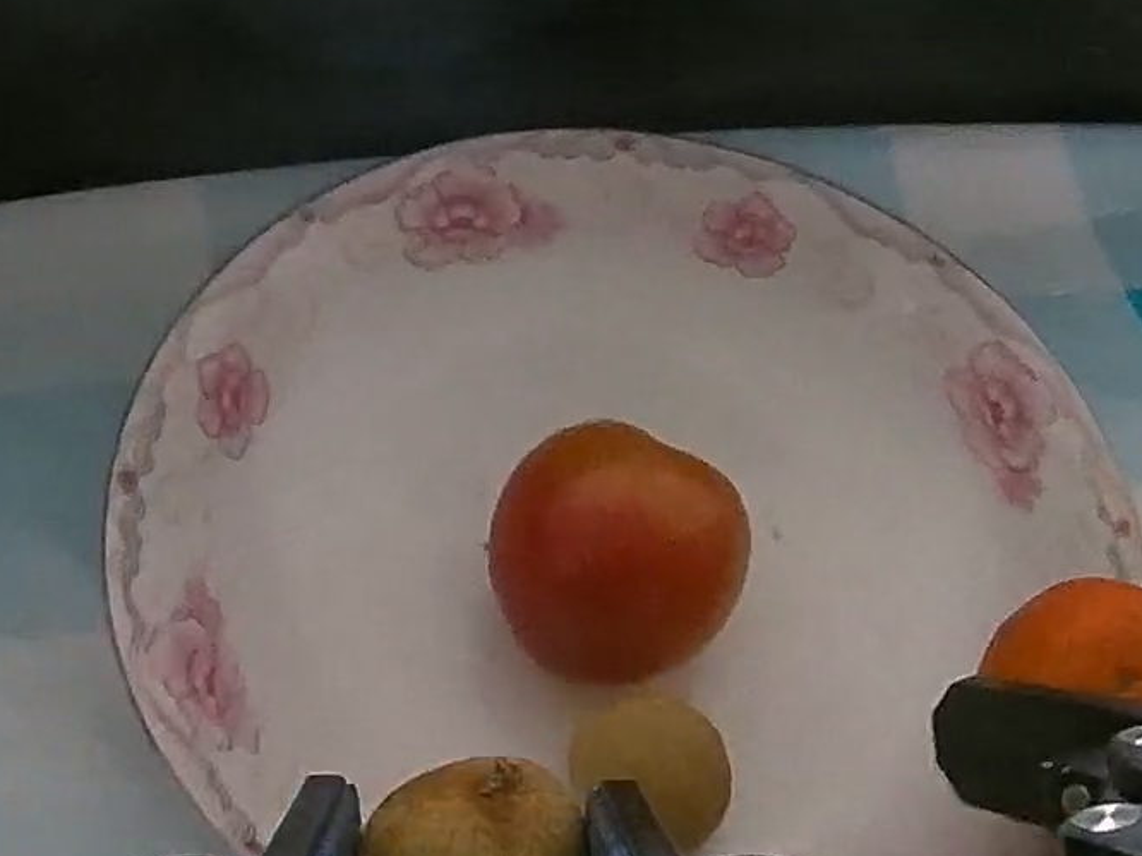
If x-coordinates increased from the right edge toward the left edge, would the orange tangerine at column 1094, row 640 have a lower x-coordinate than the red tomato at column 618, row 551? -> Yes
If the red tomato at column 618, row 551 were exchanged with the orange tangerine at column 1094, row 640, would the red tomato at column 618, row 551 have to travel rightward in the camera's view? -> Yes
